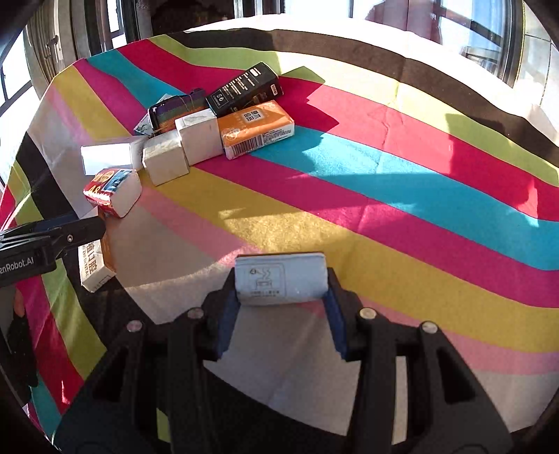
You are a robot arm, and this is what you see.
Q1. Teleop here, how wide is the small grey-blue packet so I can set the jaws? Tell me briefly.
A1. Somewhere near 26 mm.

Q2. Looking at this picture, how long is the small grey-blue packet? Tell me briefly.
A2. Roughly 45 mm at its longest.

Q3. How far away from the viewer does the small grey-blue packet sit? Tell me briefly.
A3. The camera is 100 mm from the small grey-blue packet.

